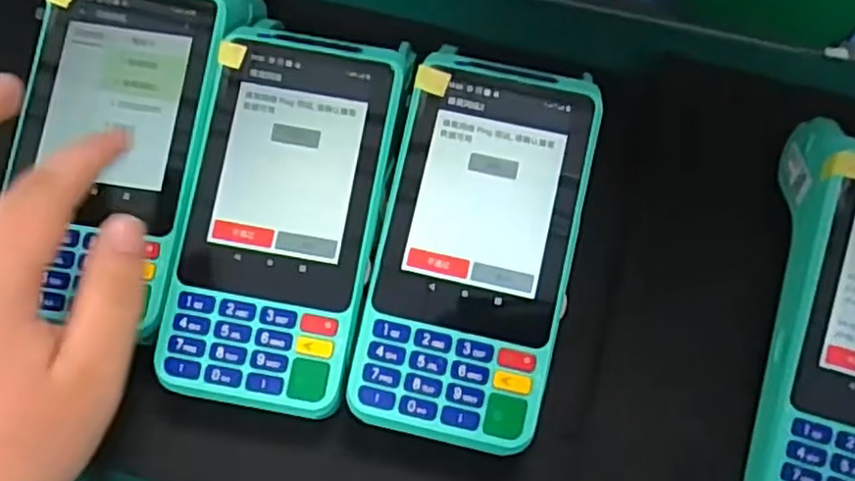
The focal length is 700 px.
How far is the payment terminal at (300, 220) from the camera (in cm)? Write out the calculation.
Edges: (320, 37), (242, 406)
True size ≈ 15.4 cm
Apparent size = √((320 − 242)² + (406 − 37)²) = 377 px
Distance = focal length × true size / apparent size = 700 × 15.4 / 377 = 28.6 cm
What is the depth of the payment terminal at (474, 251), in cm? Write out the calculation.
Edges: (518, 66), (433, 440)
True size ≈ 15.4 cm
Apparent size = √((518 − 433)² + (440 − 66)²) = 384 px
Distance = focal length × true size / apparent size = 700 × 15.4 / 384 = 28.1 cm
